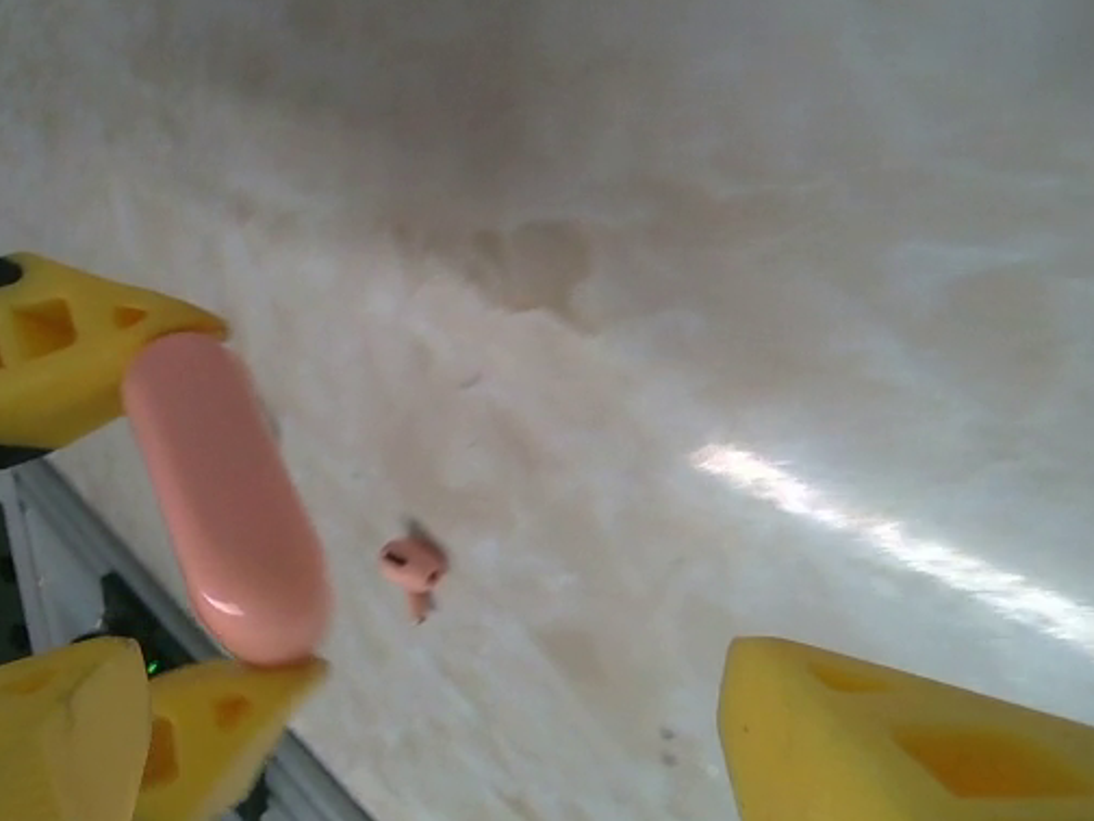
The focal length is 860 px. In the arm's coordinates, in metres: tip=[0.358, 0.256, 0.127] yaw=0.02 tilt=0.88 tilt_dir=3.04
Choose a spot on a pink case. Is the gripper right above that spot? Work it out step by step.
Pink case: at (222, 502)
Going straight down, the gripper lands at: (891, 405)
Offset right in the image: about -0.054 m
Offset up in the image: about -0.003 m
Image right, in the arm's axes = (cos(yaw), sin(yaw)) = (cos(0.02), sin(0.02)) = (1.000, 0.020)
Image up, in the arm's axes = (-sin(yaw), cos(yaw)) = (-0.020, 1.000)
Move = offset right * image right + offset up * image up = -0.054 * (1.000, 0.020) + (-0.003) * (-0.020, 1.000) = (-0.054, -0.004) m
Goal = tip + move = (0.358, 0.256) + (-0.054, -0.004) = (0.304, 0.252) m
Length of the move = sqrt((-0.054)^2 + (-0.004)^2) = 0.054 m
Lined up (within 0.02 m)? 0.054 >= 0.02, so no
